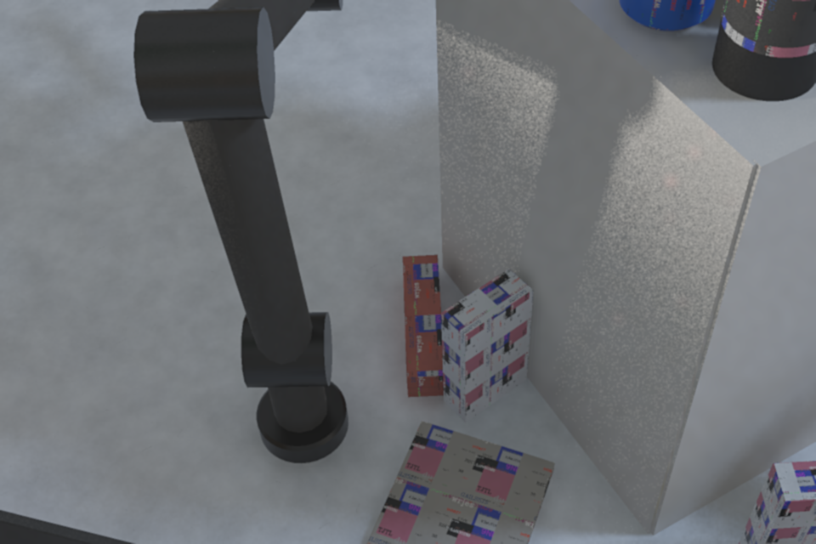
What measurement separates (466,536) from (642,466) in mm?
202

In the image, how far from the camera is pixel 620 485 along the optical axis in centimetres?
117.5

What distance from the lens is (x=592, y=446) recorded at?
1199mm

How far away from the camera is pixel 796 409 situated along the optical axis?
3.652 ft

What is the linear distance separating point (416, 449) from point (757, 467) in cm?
37.5

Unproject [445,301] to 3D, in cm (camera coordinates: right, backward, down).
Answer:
(4.8, -137.4, 3.7)

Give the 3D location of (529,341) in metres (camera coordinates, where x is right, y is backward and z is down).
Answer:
(0.138, -1.232, 0.079)

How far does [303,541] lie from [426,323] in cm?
29.6

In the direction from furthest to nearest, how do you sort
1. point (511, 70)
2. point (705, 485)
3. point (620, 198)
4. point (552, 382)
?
point (552, 382), point (705, 485), point (511, 70), point (620, 198)

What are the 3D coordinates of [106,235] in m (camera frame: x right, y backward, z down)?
(-0.409, -1.471, -0.049)

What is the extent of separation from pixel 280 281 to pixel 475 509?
364 millimetres

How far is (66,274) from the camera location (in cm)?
143.0

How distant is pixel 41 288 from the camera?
1.42 m

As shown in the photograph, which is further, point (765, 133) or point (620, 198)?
point (620, 198)

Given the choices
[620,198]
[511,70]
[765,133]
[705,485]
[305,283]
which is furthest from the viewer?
[305,283]

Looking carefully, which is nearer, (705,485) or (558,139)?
(558,139)

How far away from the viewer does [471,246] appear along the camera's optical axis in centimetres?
128.5

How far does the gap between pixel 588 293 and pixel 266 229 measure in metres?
0.33

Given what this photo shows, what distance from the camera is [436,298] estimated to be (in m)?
1.32

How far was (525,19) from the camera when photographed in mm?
938

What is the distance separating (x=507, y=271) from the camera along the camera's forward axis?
117.9cm

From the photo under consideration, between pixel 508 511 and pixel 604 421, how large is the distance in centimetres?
14.5

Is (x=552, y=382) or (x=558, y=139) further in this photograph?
(x=552, y=382)
